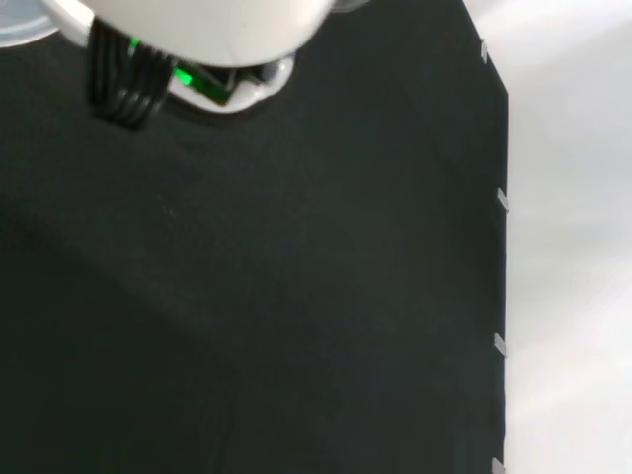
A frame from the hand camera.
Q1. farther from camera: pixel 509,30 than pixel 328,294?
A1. Yes

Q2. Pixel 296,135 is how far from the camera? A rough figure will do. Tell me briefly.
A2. 52 cm or so.

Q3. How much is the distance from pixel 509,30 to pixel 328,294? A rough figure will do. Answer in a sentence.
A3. It's about 87 cm.

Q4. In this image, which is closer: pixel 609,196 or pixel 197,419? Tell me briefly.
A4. Pixel 197,419, by the look of it.

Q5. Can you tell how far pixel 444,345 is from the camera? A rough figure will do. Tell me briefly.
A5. Roughly 70 cm from the viewpoint.

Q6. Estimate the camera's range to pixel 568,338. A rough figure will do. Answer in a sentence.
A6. I'd estimate 81 cm.

